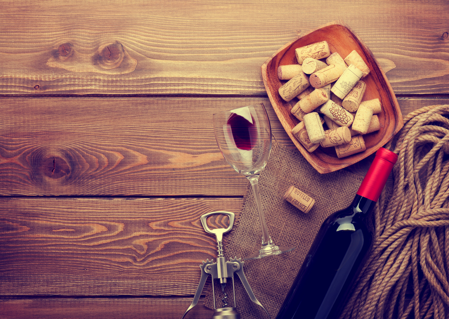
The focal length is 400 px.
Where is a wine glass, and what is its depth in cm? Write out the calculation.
Position in the image: (247, 157)
Opposite edges: (237, 108), (271, 255)
Apparent size = sqrt((271 - 237)**2 + (255 - 108)**2) = 151 px
Real size ~ 18.4 cm
Depth = focal length * real size / apparent size = 400 * 18.4 / 151 = 48.7 cm
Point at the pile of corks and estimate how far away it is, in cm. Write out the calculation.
Position in the image: (329, 99)
Opposite edges: (305, 46), (354, 152)
Apparent size = sqrt((354 - 305)**2 + (152 - 46)**2) = 117 px
Real size ~ 15.9 cm
Depth = focal length * real size / apparent size = 400 * 15.9 / 117 = 54.4 cm
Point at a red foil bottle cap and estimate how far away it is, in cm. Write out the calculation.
Position in the image: (377, 174)
Opposite edges: (366, 197), (389, 150)
Apparent size = sqrt((389 - 366)**2 + (197 - 150)**2) = 52 px
Real size ~ 6.0 cm
Depth = focal length * real size / apparent size = 400 * 6.0 / 52 = 46.2 cm
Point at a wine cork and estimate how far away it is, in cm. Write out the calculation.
Position in the image: (313, 51)
Opposite edges: (296, 55), (328, 48)
Apparent size = sqrt((328 - 296)**2 + (55 - 48)**2) = 33 px
Real size ~ 4.6 cm
Depth = focal length * real size / apparent size = 400 * 4.6 / 33 = 55.8 cm
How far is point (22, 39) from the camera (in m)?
0.60
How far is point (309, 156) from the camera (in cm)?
53.7
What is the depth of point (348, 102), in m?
0.54
